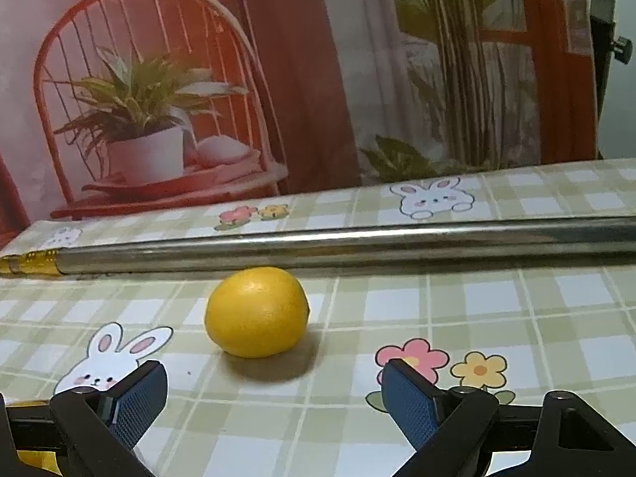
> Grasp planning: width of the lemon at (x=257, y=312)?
6.4 centimeters.
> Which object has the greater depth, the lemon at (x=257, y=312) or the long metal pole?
The long metal pole.
